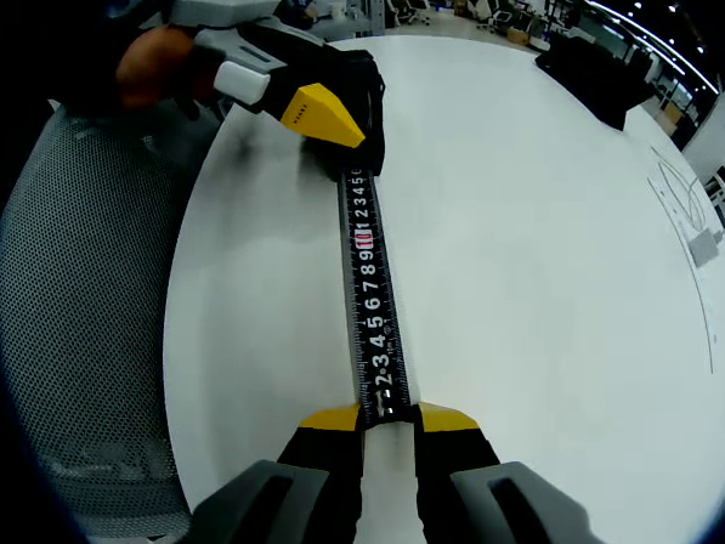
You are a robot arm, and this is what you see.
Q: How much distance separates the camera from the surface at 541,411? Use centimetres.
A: That's 10.9cm.
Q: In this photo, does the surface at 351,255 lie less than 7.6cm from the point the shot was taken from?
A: No.
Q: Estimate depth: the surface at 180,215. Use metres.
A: It's roughly 0.205m from the lens.
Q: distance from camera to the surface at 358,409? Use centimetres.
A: Approximately 9.5cm.
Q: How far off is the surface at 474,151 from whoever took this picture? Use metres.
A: Close to 0.192m.
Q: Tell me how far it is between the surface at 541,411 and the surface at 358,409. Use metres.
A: The distance is about 0.111m.
